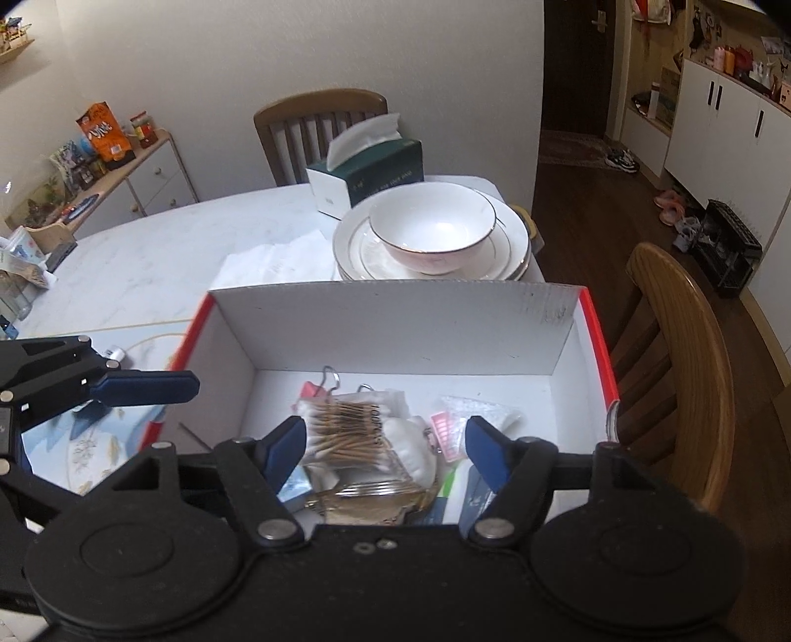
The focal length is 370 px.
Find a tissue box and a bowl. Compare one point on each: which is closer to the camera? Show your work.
Tissue box: at (391, 163), depth: about 45.3 cm
Bowl: at (432, 228), depth: about 35.3 cm
Comparison: 35.3 < 45.3
Closer: bowl
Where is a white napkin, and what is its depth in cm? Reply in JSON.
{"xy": [303, 259], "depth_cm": 43.6}
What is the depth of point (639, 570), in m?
0.037
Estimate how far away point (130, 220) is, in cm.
88.1
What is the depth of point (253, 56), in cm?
83.7
